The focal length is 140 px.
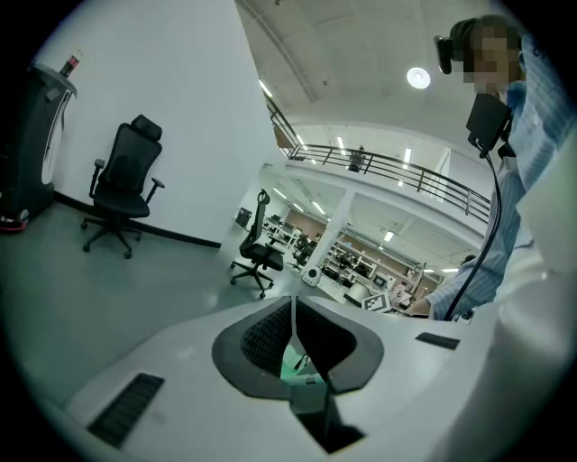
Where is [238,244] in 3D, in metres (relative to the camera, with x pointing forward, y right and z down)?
(2.970, -1.189, 0.298)

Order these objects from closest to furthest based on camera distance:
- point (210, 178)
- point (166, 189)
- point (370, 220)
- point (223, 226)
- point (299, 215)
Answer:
point (166, 189), point (210, 178), point (223, 226), point (370, 220), point (299, 215)

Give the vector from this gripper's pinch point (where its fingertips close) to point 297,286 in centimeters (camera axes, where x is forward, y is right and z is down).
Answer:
(230.0, 12.3, 97.3)

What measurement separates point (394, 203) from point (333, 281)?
6.995 ft

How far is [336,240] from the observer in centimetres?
313.5

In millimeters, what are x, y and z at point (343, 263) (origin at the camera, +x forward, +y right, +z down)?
(2788, 1144, 712)

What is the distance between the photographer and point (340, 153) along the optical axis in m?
3.53

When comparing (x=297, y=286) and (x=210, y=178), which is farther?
(x=297, y=286)

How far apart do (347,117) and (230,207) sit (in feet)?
15.92

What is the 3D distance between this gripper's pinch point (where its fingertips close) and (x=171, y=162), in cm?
189.5

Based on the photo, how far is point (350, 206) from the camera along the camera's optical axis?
2.95 metres

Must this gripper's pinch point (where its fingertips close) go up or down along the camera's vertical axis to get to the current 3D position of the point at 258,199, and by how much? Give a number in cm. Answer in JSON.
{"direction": "up", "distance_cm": 43.7}

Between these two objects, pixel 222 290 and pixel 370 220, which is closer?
pixel 222 290

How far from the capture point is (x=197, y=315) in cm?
81.5

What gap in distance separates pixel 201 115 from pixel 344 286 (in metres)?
3.75

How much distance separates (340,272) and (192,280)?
2715 mm

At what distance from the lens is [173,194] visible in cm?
132.0

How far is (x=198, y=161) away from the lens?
4.520 feet

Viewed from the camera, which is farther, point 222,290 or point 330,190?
point 330,190

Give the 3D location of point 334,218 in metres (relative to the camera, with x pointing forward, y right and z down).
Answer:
(2.983, 0.993, -0.275)

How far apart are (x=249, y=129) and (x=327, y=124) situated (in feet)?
14.37

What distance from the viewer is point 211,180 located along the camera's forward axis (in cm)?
160.8

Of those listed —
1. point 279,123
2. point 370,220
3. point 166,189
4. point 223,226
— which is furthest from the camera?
point 370,220

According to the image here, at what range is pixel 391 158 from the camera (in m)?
2.80

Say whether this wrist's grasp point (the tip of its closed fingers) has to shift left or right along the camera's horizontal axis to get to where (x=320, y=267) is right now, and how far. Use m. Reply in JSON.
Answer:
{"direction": "right", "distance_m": 0.644}

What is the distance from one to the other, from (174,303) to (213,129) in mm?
1861

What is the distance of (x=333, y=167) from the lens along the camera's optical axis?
3285mm
